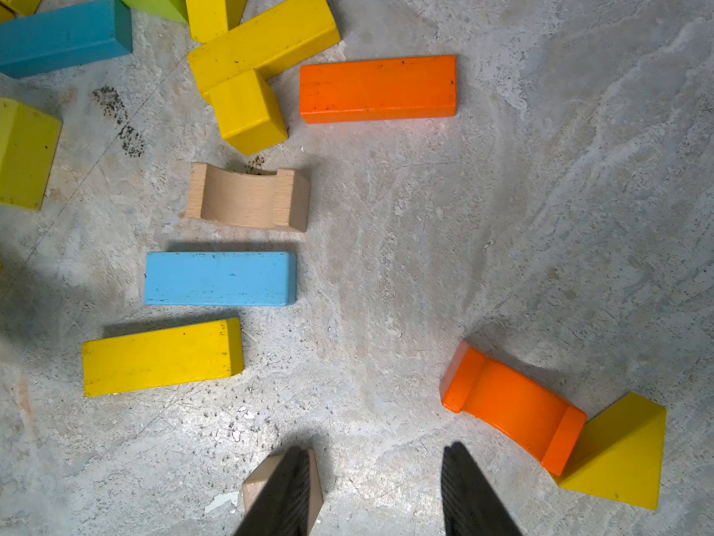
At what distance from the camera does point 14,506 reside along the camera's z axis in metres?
0.235

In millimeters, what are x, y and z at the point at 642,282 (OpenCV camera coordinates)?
(154, 7, 199)

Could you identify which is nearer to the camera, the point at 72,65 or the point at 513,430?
the point at 513,430

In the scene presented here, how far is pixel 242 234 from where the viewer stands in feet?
0.752

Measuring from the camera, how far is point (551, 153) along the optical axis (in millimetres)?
209

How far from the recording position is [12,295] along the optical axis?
9.61 inches

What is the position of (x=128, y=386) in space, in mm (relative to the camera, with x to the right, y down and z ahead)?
(-130, 62, 218)

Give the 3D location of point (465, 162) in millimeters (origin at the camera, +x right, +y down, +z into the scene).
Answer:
(64, -58, 214)

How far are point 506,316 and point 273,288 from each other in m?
0.130

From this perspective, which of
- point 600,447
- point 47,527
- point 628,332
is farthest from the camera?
point 47,527

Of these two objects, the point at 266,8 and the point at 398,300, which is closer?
the point at 398,300

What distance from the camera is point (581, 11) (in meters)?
0.211

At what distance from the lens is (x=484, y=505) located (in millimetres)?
73

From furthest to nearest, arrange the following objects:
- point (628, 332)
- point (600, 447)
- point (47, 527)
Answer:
point (47, 527) → point (628, 332) → point (600, 447)

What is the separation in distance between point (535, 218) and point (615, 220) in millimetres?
42

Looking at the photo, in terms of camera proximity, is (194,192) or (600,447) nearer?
(600,447)

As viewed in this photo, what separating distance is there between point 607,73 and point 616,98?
1.5 centimetres

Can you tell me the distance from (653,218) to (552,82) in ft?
0.295

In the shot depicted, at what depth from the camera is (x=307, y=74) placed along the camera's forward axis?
21.5 centimetres

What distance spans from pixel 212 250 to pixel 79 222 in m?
0.092

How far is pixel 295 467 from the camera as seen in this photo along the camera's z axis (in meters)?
0.087

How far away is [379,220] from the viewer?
219mm

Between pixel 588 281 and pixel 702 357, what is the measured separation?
0.066 m
